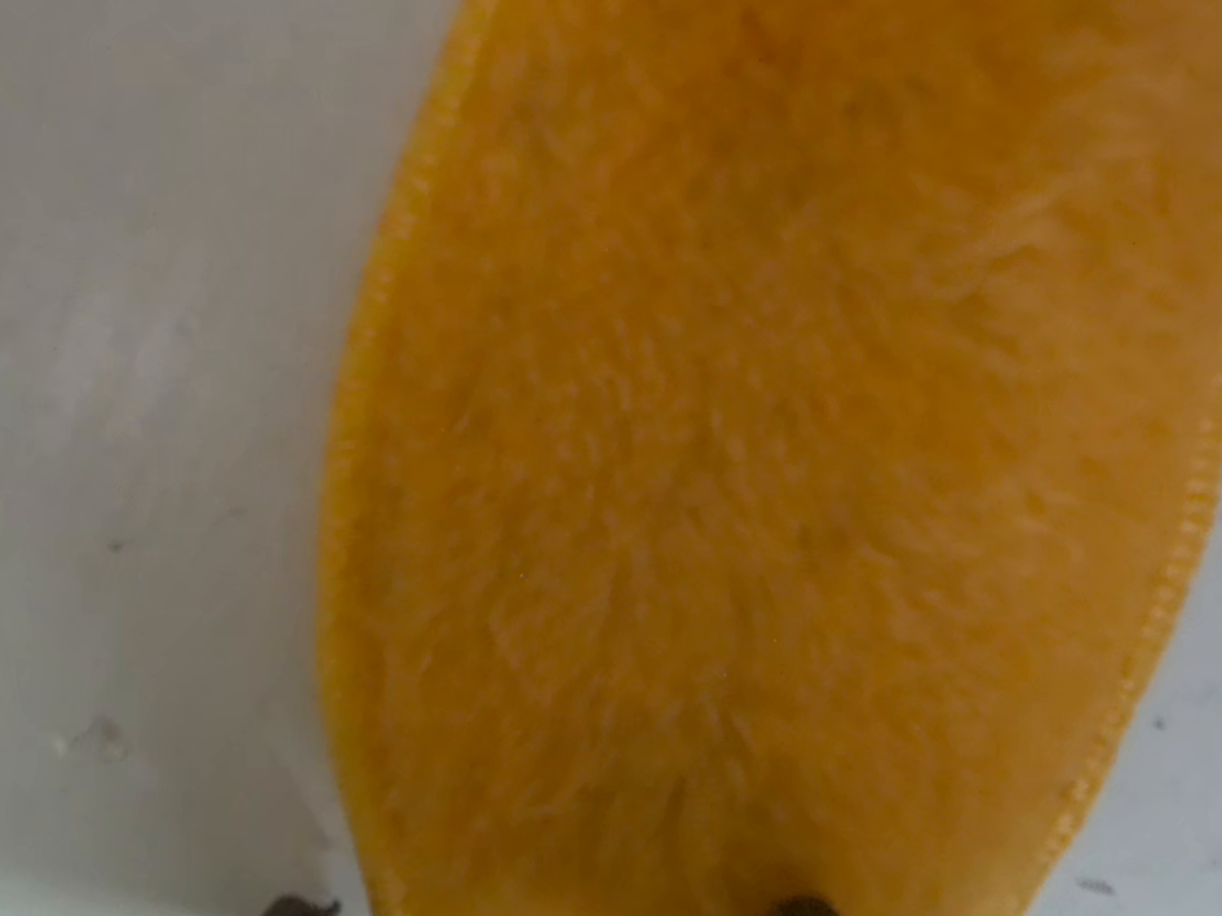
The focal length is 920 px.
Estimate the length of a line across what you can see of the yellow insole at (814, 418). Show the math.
Physical span ≈ 8.5 cm
Edge pixels: (361, 292), (1209, 529)
Span in pixels = √((1209 − 361)² + (529 − 292)²) = 880 px
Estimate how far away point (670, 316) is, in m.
0.079
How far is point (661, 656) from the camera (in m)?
0.088
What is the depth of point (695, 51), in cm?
7.3
